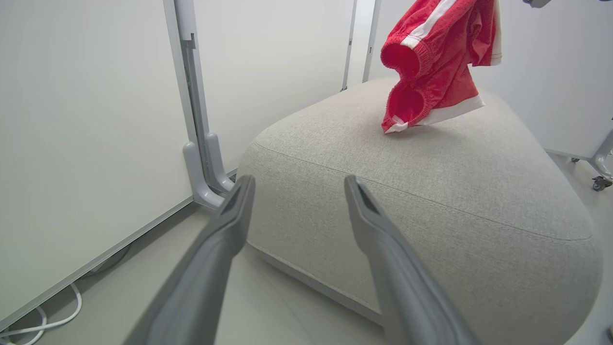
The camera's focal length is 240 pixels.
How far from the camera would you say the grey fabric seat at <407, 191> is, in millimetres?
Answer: It's roughly 313 mm from the lens.
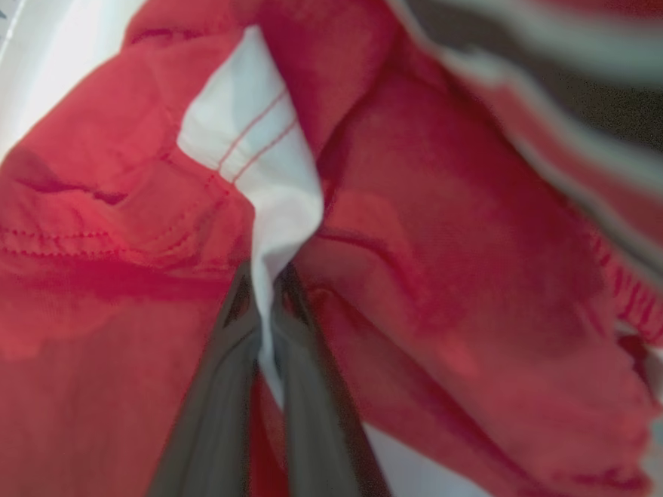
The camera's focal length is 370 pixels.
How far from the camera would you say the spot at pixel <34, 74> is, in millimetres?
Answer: It's roughly 99 mm from the lens.
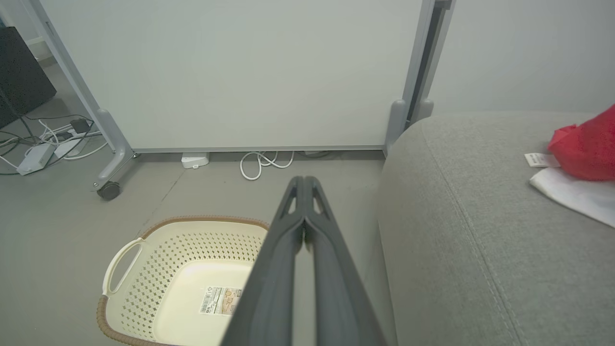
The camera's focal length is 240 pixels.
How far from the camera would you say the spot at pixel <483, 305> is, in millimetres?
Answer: It's roughly 195 mm from the lens.
